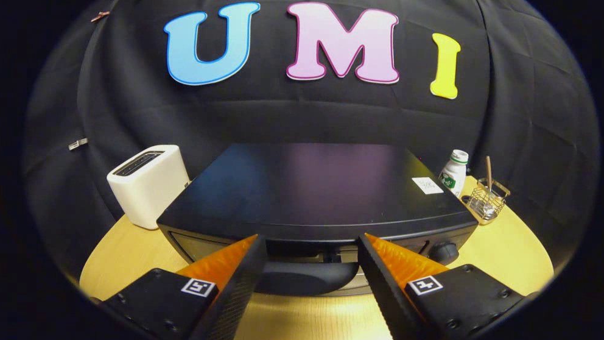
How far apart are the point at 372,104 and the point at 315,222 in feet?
1.80

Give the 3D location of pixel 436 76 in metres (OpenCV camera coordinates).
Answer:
(0.493, -0.389, 0.530)

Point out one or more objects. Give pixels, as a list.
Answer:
- round wooden table (503, 248)

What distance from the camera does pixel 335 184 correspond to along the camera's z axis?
21.3cm

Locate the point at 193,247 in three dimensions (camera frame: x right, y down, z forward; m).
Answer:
(-0.107, 0.088, 0.162)

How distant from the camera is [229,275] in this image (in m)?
0.09

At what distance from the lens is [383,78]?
0.53 m

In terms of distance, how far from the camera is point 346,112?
1.915ft

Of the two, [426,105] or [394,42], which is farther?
[426,105]

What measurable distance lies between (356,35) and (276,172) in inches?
21.77

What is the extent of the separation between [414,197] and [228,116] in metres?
0.55

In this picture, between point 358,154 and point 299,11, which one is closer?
point 358,154

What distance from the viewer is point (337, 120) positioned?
23.48 inches

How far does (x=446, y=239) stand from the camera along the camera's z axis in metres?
0.14

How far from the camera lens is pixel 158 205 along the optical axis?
0.36 metres

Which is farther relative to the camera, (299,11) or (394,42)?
(394,42)

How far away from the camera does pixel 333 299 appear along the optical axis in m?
0.23

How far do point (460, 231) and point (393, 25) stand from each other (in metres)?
0.70
